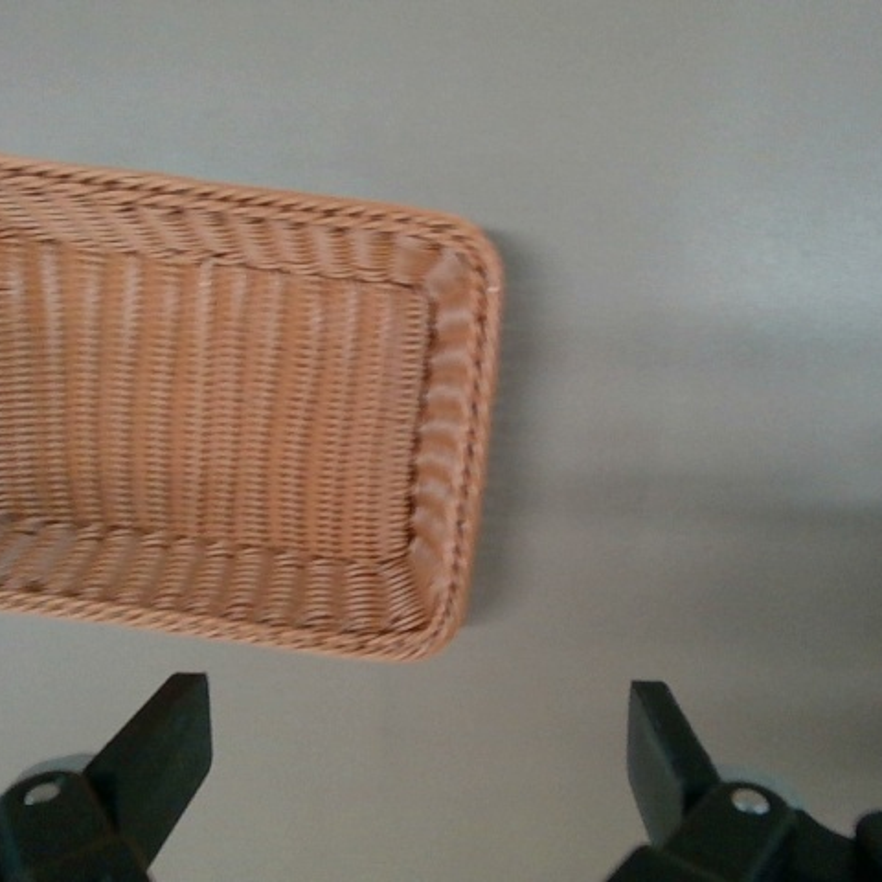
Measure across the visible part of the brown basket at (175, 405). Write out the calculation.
Actual span ≈ 24.1 cm
Edge pixels: (137, 623), (195, 182)
Apparent span = √((195 - 137)² + (623 - 182)²) = 445 px
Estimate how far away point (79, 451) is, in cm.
43.7
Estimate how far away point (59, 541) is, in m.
0.435
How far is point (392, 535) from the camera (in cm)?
44.4
